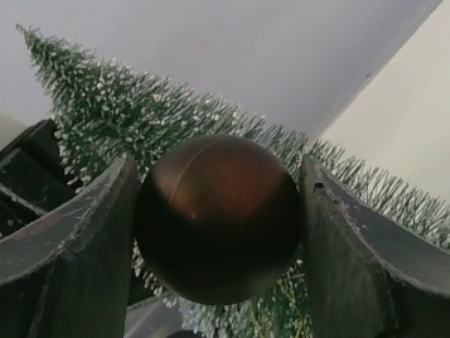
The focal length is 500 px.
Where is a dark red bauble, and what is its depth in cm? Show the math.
Location: (219, 204)
Edges: (159, 160), (277, 278)
Span in pixels = √((277 − 159)² + (278 − 160)²) = 167 px
Actual span ≈ 4.4 cm
Depth = focal length × actual span ÷ span in pixels = 500 × 4.4 ÷ 167 = 13.2 cm
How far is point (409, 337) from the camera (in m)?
0.06
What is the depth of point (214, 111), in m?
0.21
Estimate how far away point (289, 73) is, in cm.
68.1
